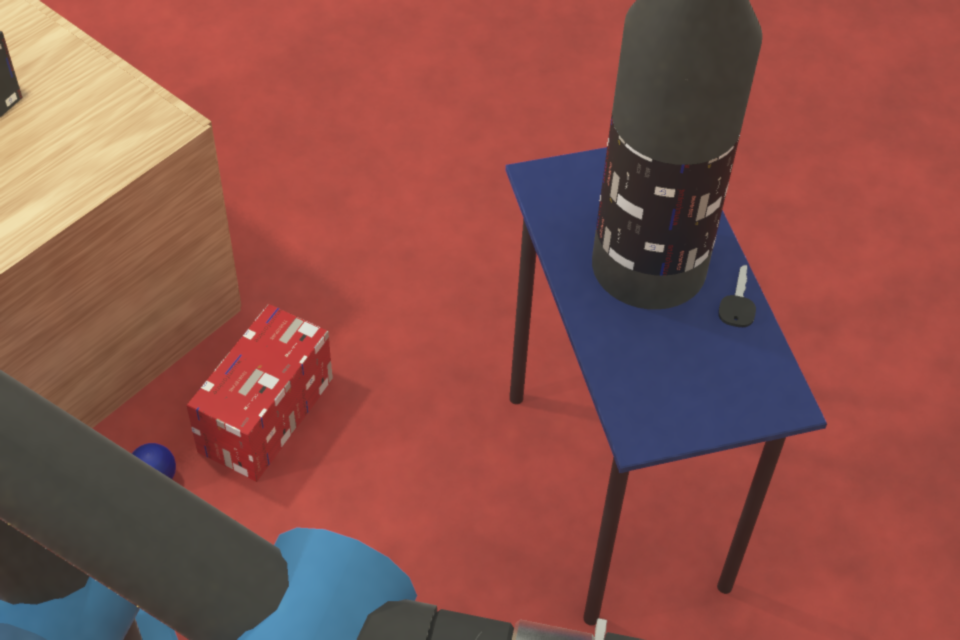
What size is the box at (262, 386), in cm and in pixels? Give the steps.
Real span ≈ 15.2 cm
Edge pixels: (210, 458), (310, 323)
Span in pixels = √((310 − 210)² + (458 − 323)²) = 168 px
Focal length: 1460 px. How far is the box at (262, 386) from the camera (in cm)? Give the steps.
Depth = focal length × real span ÷ span in pixels = 1460 × 15.2 ÷ 168 = 132.1 cm
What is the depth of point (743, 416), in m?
1.026
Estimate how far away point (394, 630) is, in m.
0.857
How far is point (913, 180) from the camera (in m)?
1.579
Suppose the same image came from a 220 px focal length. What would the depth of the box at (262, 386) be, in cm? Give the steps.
Depth = focal length × real span ÷ span in pixels = 220 × 15.2 ÷ 168 = 19.9 cm
